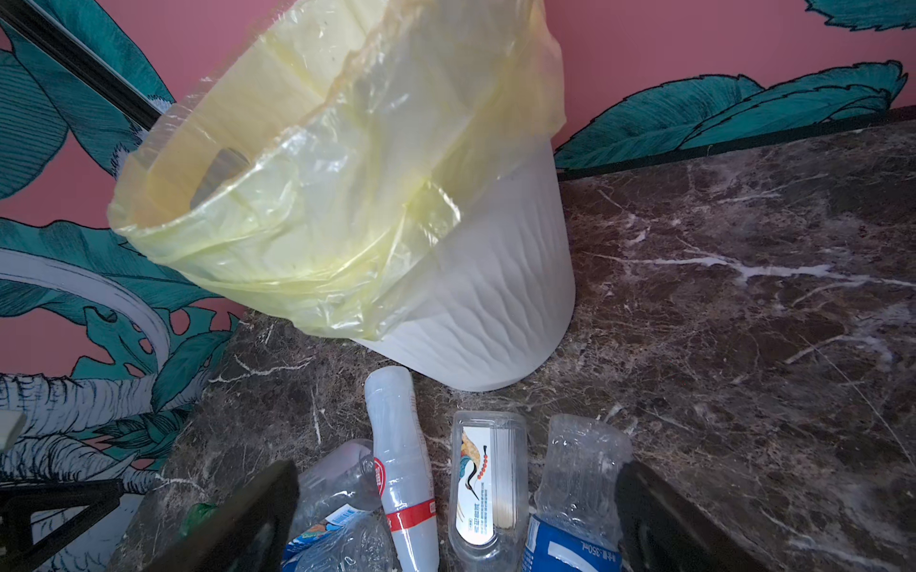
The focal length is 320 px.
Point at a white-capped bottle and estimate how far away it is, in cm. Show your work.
Position in the image: (402, 457)
Edge pixels: (376, 473), (430, 466)
Size in pixels = √((430 − 376)² + (473 − 466)²) = 54 px
Real size ≈ 5.2 cm
Depth = focal length × real size ÷ size in pixels = 320 × 5.2 ÷ 54 = 30.8 cm
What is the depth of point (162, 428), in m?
0.603
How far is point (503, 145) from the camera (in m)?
0.137
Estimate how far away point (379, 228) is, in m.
0.133
